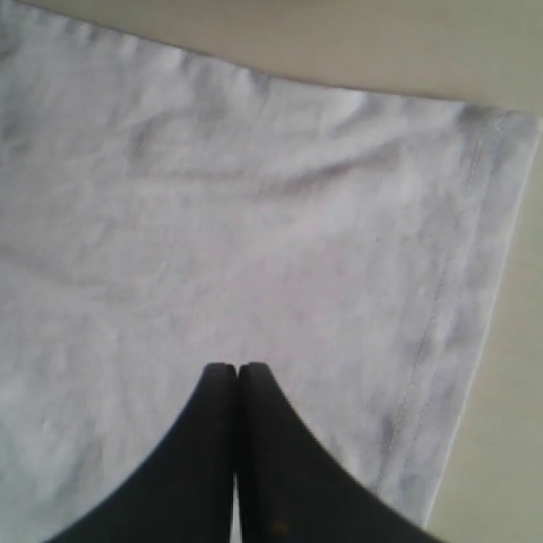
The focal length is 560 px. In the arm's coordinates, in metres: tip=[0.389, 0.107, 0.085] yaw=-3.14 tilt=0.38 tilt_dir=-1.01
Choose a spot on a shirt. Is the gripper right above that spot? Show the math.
Shirt: pixel (158, 226)
Spot straight below the gripper: (282, 321)
Error right in the image ~ -0.052 m
Error up in the image ~ 0.037 m
Image right, in the arm's axes = (cos(yaw), sin(yaw)) = (cos(-3.14), sin(-3.14)) = (-1.000, -0.002)
Image up, in the arm's axes = (-sin(yaw), cos(yaw)) = (0.002, -1.000)
Move = error right * image right + error up * image up = -0.052 * (-1.000, -0.002) + 0.037 * (0.002, -1.000) = (0.052, -0.037) m
Target = tip + move = (0.389, 0.107) + (0.052, -0.037) = (0.441, 0.070) m
Distance to move = sqrt(0.052**2 + (-0.037)**2) = 0.064 m
Lined up (within 0.02 m)? 0.064 >= 0.02, so no
